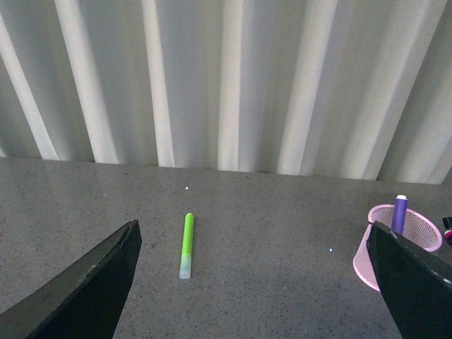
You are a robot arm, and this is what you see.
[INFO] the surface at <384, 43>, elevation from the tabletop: 12 inches.
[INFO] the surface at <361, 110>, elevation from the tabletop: 6 inches.
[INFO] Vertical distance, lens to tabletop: 14 inches.
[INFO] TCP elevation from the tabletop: 11 inches.
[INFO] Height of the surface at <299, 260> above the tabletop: 0 inches.
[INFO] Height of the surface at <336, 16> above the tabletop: 13 inches.
